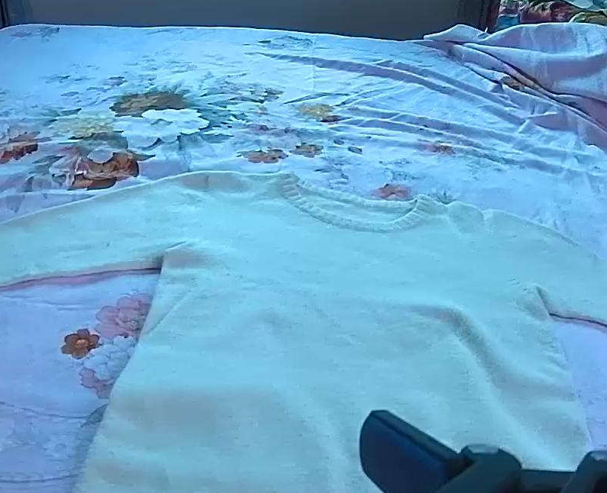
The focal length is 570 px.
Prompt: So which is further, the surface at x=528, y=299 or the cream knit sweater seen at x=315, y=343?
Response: surface at x=528, y=299

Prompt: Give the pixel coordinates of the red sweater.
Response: not found

